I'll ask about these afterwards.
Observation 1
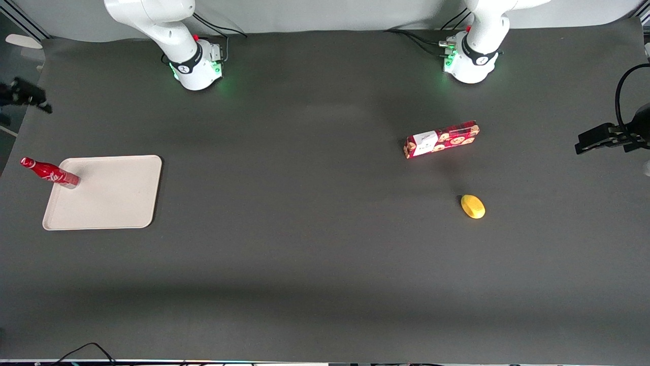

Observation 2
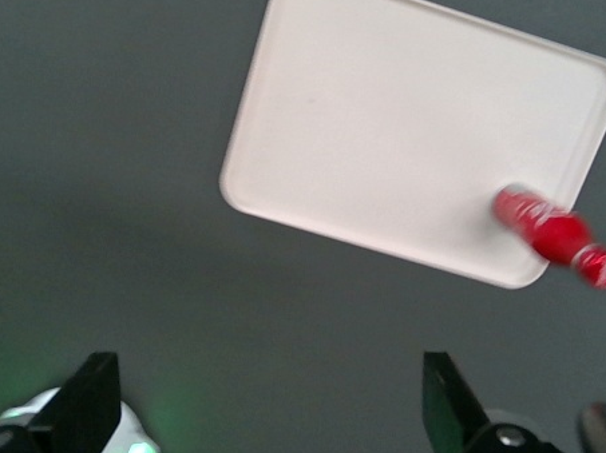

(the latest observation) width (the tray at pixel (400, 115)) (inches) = 10
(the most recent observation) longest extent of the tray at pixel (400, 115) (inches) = 15
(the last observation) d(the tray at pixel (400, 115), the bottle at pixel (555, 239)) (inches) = 8
